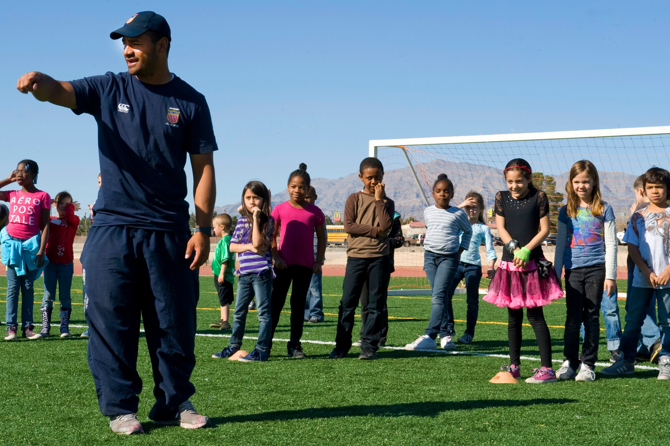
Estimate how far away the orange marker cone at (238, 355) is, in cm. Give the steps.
Endpoints: (228, 360), (245, 350)
Physical size: about 17.6 cm
Apparent size = sqrt((245 - 228)^2 + (360 - 350)^2) = 20 px
Focal length: about 660 px
Depth = focal length * physical size / apparent size = 660 * 17.6 / 20 = 580.8 cm
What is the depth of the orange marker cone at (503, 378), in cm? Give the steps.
Endpoints: (489, 380), (517, 380)
Physical size: about 21.8 cm
Apparent size = 517 - 489 = 28 px
Depth = focal length * physical size / apparent size = 660 * 21.8 / 28 = 513.9 cm
